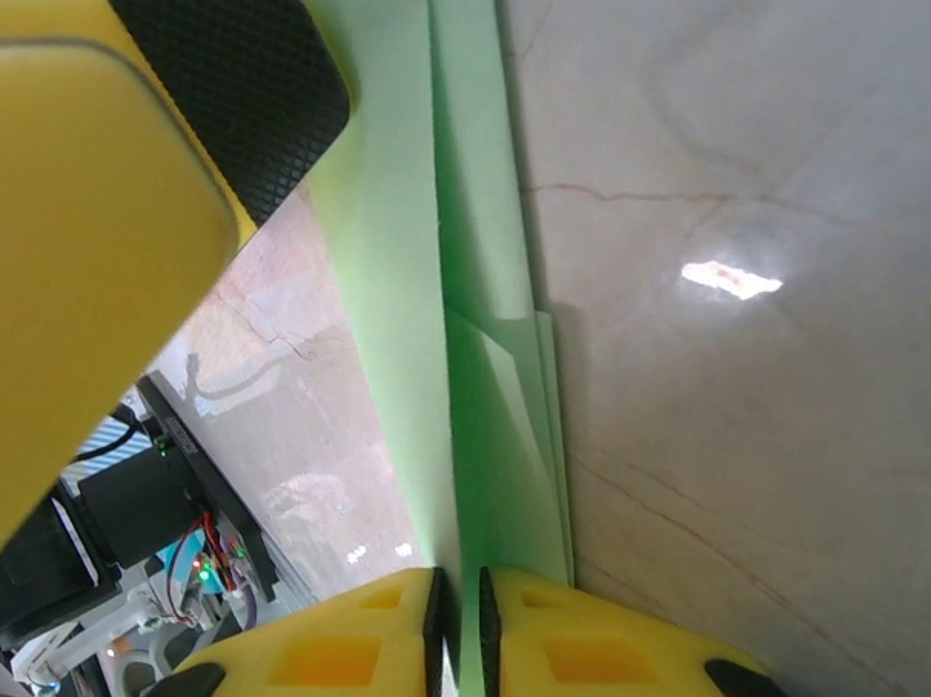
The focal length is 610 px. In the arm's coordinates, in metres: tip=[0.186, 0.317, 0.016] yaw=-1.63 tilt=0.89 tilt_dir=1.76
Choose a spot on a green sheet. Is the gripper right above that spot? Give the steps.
Green sheet: pixel (414, 192)
Going straight down, the gripper lands at: (461, 598)
Gap right in the image: about -0.016 m
Gap up in the image: about 0.057 m
Image right, in the arm's axes = (cos(yaw), sin(yaw)) = (cos(-1.63), sin(-1.63)) = (-0.059, -0.998)
Image up, in the arm's axes = (-sin(yaw), cos(yaw)) = (0.998, -0.059)
Move = gap right * image right + gap up * image up = -0.016 * (-0.059, -0.998) + 0.057 * (0.998, -0.059) = (0.058, 0.013) m
Goal = tip + move = (0.186, 0.317) + (0.058, 0.013) = (0.244, 0.330) m
Length of the move = sqrt(0.058^2 + 0.013^2) = 0.059 m
Lined up (within 0.02 m)? 0.059 >= 0.02, so no
